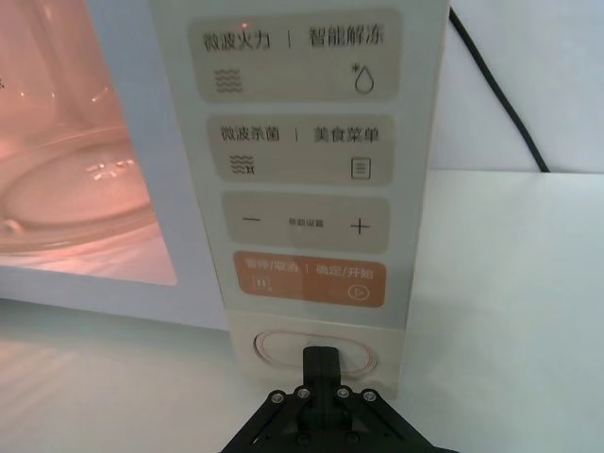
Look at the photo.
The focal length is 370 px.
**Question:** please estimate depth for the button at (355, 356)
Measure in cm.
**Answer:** It's about 16.5 cm away.

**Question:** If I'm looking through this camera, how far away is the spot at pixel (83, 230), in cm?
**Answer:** It's 25.6 cm away.

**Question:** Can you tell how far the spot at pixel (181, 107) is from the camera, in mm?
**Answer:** Estimated at 116 mm.

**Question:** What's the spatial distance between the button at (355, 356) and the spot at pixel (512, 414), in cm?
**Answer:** Close to 9.3 cm.

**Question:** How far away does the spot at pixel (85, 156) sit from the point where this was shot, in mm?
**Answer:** About 368 mm from the camera.

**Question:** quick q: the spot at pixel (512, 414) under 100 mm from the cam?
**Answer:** no

